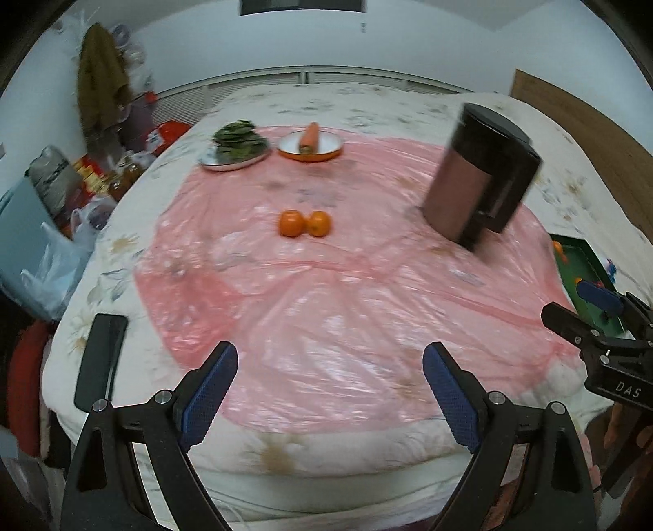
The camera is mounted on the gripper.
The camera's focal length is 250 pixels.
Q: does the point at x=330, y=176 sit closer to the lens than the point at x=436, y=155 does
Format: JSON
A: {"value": true}
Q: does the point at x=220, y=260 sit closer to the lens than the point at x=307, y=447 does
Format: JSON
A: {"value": false}
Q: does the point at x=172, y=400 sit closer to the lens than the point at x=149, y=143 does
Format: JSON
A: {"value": true}
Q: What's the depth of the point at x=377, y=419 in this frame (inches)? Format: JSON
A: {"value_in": 8.5}
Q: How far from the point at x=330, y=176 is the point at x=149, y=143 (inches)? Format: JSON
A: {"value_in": 70.0}
